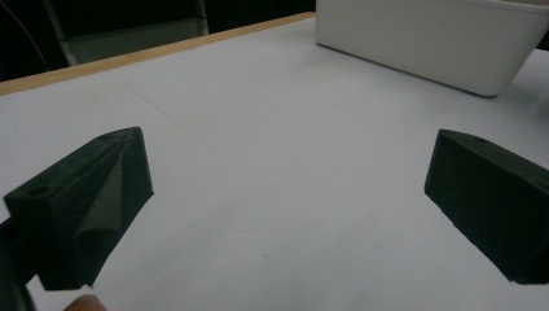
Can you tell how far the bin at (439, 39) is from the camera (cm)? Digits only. 31.9
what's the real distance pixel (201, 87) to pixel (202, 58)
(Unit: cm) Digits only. 9.1
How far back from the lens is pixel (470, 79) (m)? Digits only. 0.319
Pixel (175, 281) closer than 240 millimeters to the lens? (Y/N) Y
